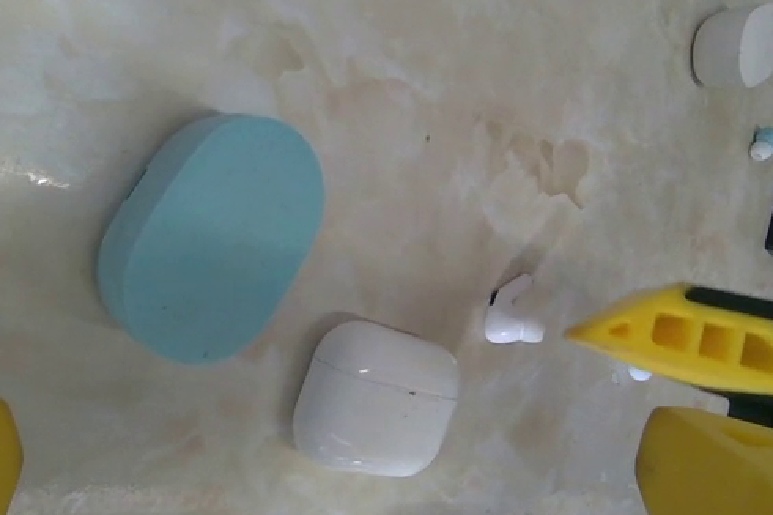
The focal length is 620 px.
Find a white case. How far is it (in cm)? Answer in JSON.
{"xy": [375, 397], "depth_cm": 17.9}
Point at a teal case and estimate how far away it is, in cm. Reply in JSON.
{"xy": [213, 237], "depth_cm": 13.5}
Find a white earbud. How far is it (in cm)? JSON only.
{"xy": [510, 315], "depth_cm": 23.5}
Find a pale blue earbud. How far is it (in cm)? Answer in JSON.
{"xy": [769, 144], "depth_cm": 39.0}
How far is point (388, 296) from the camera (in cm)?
20.7
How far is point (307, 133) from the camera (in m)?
0.18
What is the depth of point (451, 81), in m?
0.21
